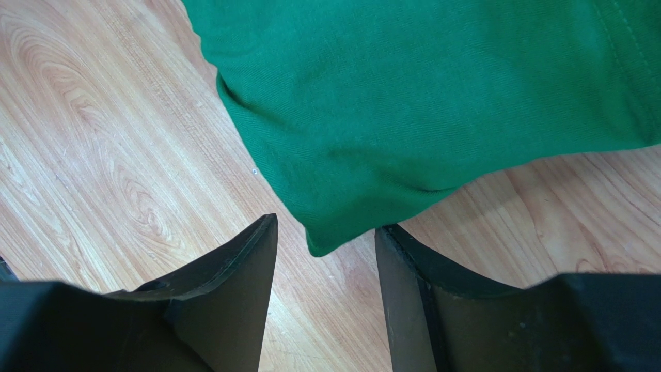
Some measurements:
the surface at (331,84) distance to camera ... 11 cm
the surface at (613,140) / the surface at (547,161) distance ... 4 cm
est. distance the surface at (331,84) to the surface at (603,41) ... 8 cm
